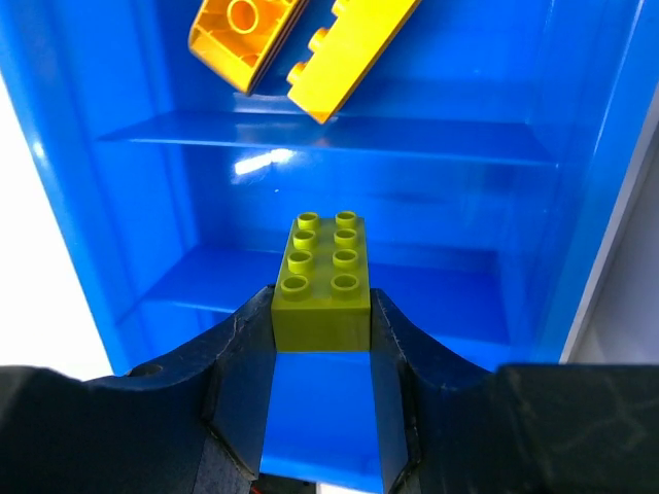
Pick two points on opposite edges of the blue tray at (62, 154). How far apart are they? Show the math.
True size ≈ 19.4 cm
Edge pixels: (45, 186), (619, 186)
Size in pixels = 619 - 45 = 574 px
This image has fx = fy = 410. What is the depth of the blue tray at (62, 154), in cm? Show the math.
Distance = focal length × true size / size in pixels = 410 × 19.4 / 574 = 13.9 cm
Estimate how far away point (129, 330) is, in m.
0.20
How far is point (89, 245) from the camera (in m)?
0.17
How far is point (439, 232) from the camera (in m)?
0.22
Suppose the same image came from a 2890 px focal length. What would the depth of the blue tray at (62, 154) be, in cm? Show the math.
Distance = focal length × true size / size in pixels = 2890 × 19.4 / 574 = 97.7 cm
